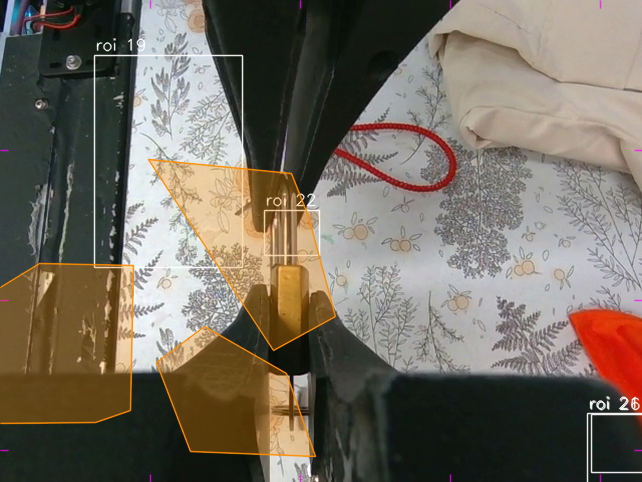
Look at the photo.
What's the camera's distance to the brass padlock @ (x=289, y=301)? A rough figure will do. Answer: 0.12 m
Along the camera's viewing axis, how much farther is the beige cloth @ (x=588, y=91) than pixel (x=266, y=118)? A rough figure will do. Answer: 0.22 m
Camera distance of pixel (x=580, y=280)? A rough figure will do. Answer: 0.34 m
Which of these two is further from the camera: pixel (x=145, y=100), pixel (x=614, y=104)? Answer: pixel (x=145, y=100)
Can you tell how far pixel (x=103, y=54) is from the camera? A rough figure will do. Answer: 0.39 m
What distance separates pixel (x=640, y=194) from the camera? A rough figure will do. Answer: 0.36 m
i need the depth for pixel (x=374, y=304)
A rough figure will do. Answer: 0.34 m
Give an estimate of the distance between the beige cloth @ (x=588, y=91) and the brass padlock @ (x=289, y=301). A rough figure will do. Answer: 0.32 m
